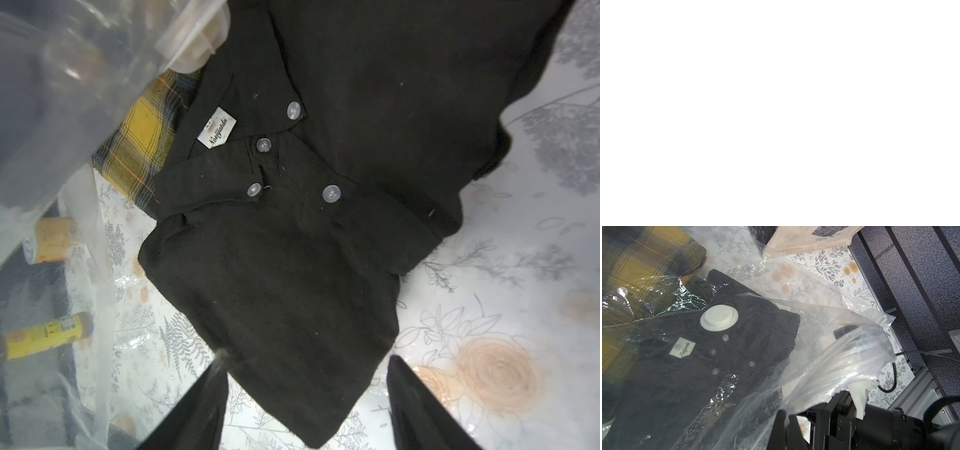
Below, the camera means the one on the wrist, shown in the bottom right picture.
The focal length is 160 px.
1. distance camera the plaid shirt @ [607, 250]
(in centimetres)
About 22.6 cm.
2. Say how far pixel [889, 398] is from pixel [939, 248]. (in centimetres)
About 41.1 cm.
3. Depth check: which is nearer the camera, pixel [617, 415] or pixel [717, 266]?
Pixel [617, 415].
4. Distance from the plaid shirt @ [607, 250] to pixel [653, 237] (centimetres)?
About 6.3 cm.
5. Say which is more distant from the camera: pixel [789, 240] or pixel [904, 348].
Pixel [904, 348].
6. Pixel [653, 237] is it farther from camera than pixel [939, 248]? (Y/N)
N.
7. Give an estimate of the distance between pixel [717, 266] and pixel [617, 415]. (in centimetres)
About 28.5 cm.
